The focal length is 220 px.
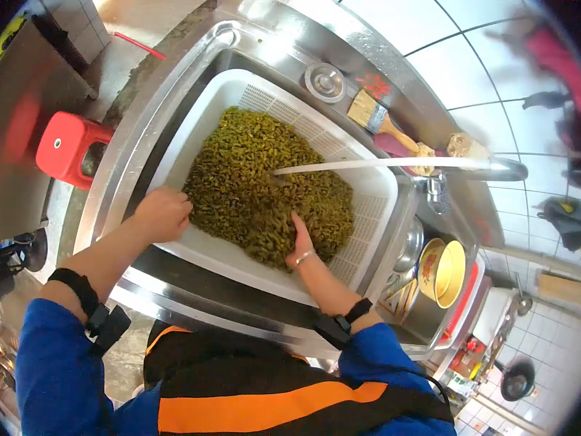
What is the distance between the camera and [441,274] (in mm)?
733

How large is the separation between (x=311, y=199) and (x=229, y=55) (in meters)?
0.35

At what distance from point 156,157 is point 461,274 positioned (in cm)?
105.5

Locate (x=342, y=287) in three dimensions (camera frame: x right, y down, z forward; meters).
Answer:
(0.098, 0.129, 0.393)

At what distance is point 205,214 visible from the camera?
1.448 feet

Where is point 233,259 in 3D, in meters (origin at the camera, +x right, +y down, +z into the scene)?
(-0.115, 0.083, 0.437)

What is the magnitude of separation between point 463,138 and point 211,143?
53.3 centimetres

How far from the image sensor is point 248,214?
486mm

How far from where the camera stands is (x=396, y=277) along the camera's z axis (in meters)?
0.77

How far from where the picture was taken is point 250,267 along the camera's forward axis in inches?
17.58

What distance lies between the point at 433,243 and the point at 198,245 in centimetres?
81.7

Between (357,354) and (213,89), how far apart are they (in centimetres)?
49.6

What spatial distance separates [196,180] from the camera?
434 mm

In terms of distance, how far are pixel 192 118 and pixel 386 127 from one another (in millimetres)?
372

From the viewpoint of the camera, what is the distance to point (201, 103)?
0.33 meters

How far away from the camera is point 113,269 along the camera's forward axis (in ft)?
0.67

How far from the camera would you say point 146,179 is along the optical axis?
30.1 cm

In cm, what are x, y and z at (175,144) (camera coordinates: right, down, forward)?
(-18.9, -12.5, 32.2)
